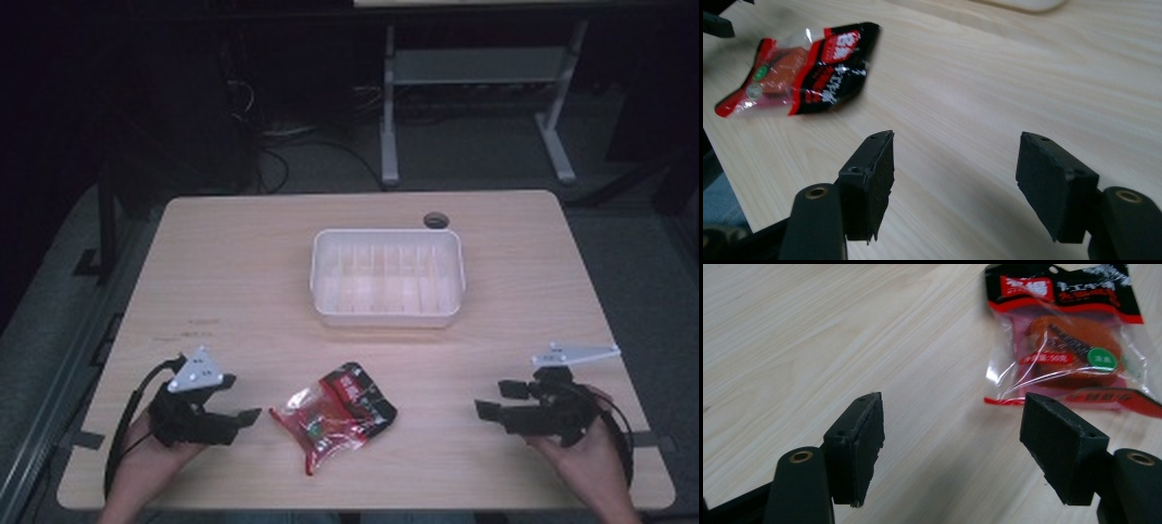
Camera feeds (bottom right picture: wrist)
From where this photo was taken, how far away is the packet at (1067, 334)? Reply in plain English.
It's about 15.3 cm away.
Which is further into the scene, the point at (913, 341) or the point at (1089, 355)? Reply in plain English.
The point at (913, 341) sits farther back.
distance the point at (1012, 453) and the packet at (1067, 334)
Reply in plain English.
Close to 8.6 cm.
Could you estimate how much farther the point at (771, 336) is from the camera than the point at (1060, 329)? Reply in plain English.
The point at (771, 336) is 2.4 cm farther back.
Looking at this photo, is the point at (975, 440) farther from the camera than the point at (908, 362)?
No
